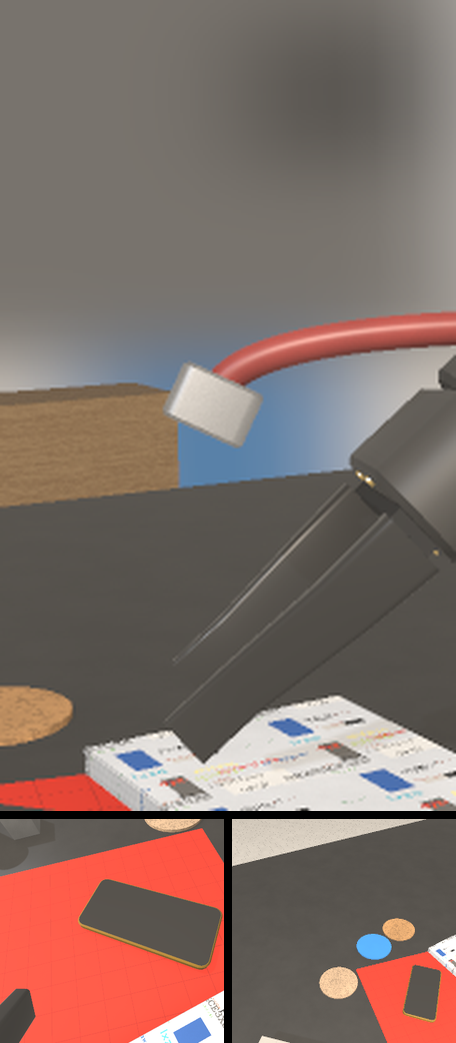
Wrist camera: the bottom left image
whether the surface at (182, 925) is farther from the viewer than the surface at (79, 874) no
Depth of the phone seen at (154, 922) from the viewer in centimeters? 19.7 cm
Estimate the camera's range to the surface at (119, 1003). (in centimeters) 17.5 cm
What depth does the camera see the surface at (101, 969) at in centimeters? 19.4 cm
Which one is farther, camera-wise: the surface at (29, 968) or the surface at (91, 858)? the surface at (91, 858)
